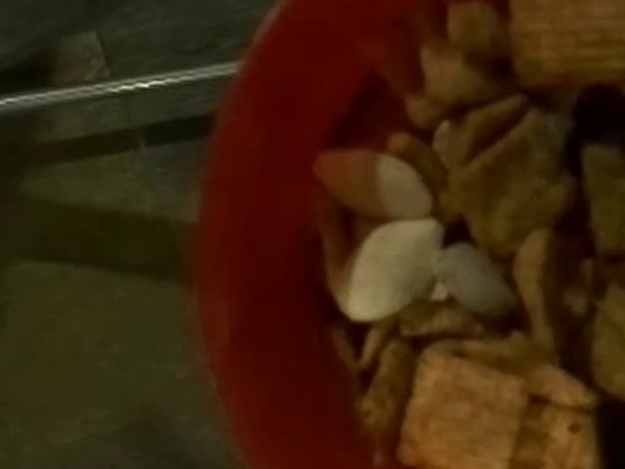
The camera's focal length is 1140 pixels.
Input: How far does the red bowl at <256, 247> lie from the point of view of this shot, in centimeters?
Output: Around 16.9 centimeters.
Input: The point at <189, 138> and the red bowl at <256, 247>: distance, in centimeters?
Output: About 82.1 centimeters apart.
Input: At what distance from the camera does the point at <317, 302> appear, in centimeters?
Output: 17.9 centimeters or so.
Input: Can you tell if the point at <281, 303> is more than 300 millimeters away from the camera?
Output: no
